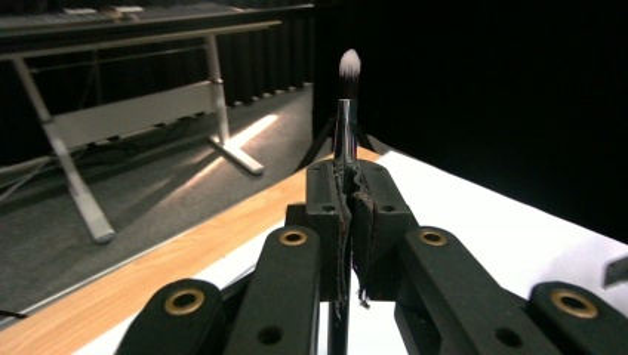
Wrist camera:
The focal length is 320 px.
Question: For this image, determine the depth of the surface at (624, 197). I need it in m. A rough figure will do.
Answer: 0.80 meters

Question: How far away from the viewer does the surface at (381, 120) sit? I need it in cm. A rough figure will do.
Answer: 142 centimeters

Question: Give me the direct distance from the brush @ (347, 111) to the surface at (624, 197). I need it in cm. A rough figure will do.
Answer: 103 centimeters

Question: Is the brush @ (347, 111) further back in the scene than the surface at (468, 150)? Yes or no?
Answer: no

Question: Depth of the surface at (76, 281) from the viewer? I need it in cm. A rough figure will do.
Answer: 108 centimeters

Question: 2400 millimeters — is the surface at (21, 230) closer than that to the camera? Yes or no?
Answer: yes

